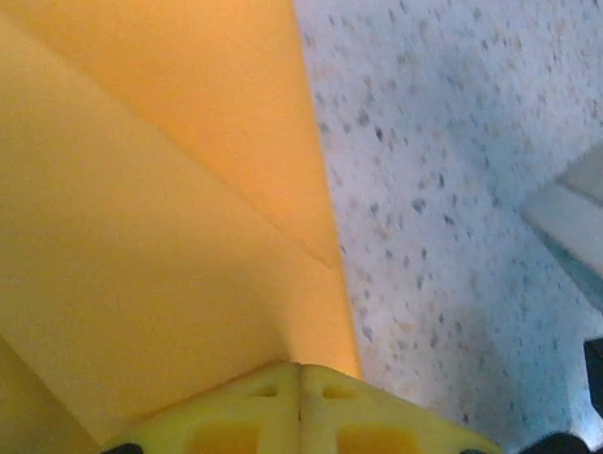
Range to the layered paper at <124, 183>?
0.075 metres
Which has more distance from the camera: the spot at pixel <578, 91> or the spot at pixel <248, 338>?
the spot at pixel <578, 91>
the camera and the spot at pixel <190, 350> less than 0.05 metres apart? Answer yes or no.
no
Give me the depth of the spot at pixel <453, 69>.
0.128 metres
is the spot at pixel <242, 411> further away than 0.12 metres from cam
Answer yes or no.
no
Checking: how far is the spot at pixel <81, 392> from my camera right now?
0.073 metres
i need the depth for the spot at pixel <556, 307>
0.165 metres
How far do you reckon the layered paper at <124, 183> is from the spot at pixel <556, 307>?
0.145 metres
